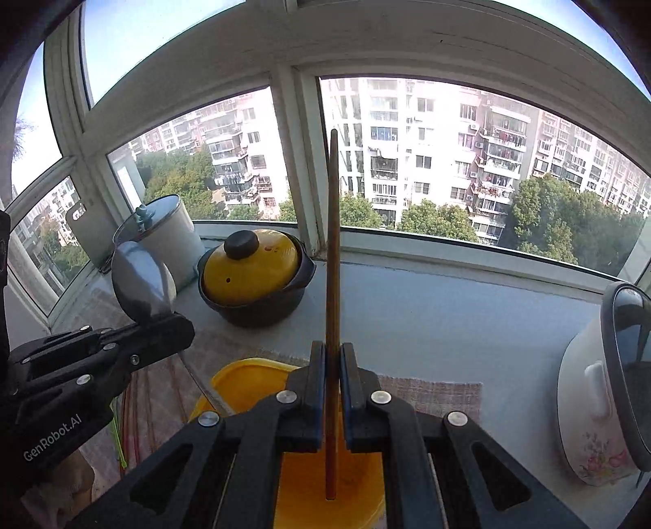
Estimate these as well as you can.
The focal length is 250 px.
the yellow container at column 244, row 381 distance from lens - 18.1 cm.
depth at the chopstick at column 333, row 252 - 11.8 cm.
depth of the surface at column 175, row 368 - 32.2 cm.
